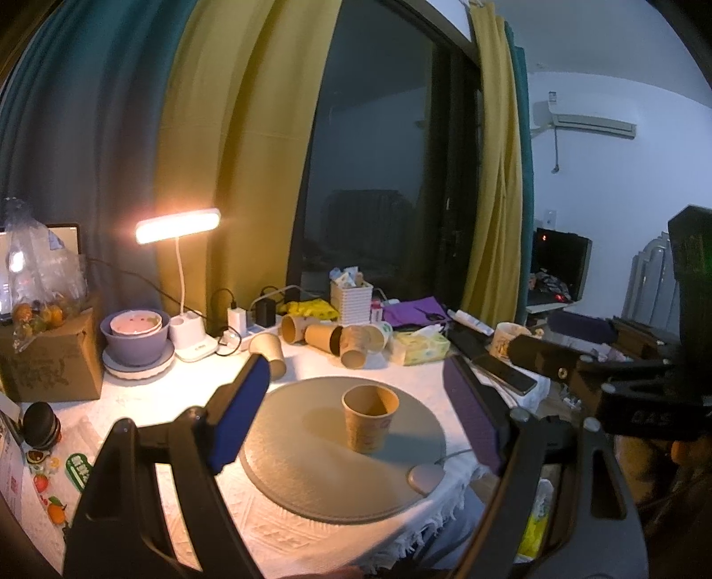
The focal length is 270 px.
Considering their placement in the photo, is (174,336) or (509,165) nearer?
(174,336)

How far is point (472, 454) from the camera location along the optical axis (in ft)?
1.087

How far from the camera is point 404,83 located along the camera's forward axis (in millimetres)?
1027

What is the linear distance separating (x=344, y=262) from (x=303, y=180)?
0.368m

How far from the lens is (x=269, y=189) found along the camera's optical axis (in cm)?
59.4

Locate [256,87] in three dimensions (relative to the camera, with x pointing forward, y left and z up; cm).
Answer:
(46.7, 22.5, 45.8)

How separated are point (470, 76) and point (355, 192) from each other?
41.13 inches

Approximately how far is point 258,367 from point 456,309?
4.439 feet

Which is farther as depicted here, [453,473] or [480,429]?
[453,473]

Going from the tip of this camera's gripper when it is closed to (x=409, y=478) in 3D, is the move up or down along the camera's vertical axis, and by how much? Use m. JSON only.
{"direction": "down", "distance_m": 0.210}

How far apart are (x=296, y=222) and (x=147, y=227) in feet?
1.505

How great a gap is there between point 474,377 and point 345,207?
91.5 centimetres

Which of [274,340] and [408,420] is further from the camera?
[274,340]

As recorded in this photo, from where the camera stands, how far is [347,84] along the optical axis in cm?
82.2

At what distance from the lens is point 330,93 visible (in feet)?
2.561

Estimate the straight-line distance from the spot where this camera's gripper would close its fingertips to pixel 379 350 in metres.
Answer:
0.516

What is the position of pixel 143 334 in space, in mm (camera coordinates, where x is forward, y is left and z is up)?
(389, 392, -86)

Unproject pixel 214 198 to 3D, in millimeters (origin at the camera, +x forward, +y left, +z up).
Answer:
(509, 302, 193)

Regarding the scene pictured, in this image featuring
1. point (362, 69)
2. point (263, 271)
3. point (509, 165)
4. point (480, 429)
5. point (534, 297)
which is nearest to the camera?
point (480, 429)

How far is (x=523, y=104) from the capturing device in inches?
41.38

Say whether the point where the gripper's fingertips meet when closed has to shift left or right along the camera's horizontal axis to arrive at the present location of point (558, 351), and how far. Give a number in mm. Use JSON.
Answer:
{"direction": "right", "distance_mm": 104}

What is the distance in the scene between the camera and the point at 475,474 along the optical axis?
0.317 metres

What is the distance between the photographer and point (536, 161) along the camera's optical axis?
1743 millimetres

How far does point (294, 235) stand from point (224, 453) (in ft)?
2.386

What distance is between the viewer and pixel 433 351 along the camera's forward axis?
0.598 metres

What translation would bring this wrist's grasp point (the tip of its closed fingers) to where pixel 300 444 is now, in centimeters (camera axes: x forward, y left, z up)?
(20.9, 7.7, -18.9)

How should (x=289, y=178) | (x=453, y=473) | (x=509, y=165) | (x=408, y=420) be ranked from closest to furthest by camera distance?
(x=453, y=473) < (x=408, y=420) < (x=289, y=178) < (x=509, y=165)
